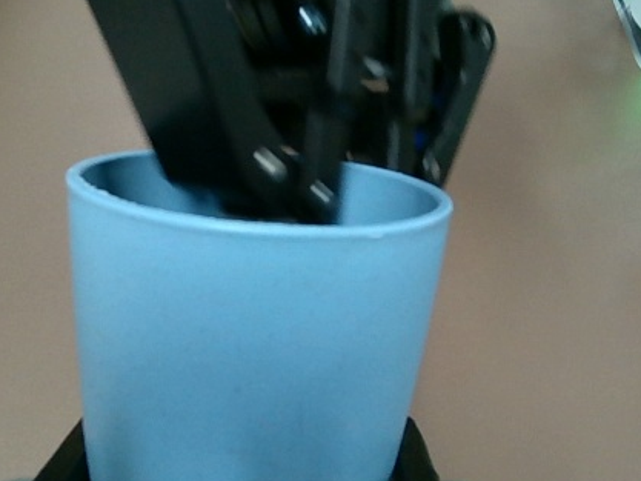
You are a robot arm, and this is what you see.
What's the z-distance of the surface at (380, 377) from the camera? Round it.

12 centimeters

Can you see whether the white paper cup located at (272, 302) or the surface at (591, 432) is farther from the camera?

This photo doesn't show any white paper cup.

